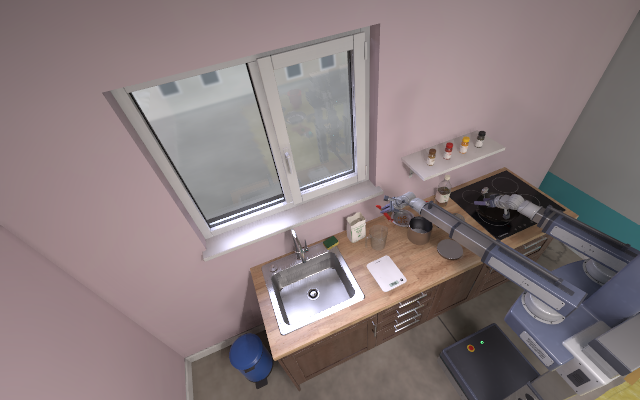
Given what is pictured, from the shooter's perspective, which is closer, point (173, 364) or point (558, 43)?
point (558, 43)

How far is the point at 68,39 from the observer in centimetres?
91.2

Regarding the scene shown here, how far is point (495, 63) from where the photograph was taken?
1.644 m

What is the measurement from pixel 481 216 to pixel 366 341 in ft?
4.016

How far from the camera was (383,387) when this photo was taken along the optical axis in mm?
2153

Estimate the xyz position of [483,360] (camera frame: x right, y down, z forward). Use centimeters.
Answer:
(113.2, 111.1, 197.9)

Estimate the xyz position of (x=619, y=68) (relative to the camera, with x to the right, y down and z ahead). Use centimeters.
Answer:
(209.4, -92.0, 199.9)

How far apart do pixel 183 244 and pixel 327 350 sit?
114.6cm

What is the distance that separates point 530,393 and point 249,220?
1694mm

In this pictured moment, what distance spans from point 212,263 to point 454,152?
1.680 meters

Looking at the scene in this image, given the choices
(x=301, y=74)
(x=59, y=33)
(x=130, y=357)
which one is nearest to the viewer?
(x=59, y=33)

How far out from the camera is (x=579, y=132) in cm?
236.8

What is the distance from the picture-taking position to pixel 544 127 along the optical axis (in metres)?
2.244

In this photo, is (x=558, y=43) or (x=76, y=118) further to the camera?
(x=558, y=43)

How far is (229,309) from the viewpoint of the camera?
85.95 inches

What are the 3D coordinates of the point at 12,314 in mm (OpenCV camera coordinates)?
(-1180, 440, 1097)

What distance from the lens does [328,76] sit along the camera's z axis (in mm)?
3174

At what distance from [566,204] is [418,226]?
5.720 feet

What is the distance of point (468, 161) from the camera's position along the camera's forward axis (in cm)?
173.2

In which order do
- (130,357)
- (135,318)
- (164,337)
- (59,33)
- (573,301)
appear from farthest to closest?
(164,337) → (135,318) → (130,357) → (573,301) → (59,33)

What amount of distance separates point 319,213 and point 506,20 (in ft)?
4.751

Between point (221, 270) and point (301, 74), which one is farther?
point (301, 74)

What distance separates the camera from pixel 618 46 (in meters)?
1.964
